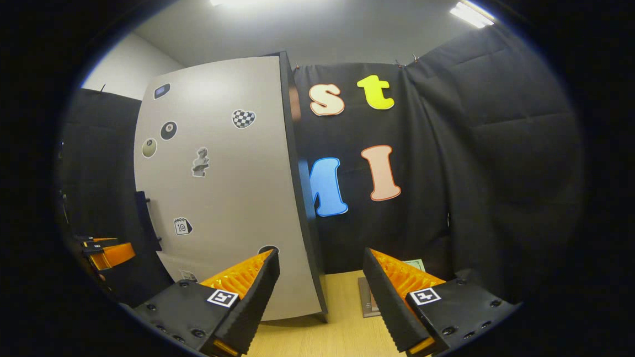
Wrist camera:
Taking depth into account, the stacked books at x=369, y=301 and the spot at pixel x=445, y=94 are 1140 mm apart.
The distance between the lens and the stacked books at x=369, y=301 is 475 mm.
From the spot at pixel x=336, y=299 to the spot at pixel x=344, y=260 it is 316 mm.
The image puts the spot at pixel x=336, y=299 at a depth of 541 mm.
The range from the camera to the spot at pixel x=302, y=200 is 356 mm.
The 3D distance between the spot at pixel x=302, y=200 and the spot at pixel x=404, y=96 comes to 1027 mm.
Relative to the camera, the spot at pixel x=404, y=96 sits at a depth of 905 mm.
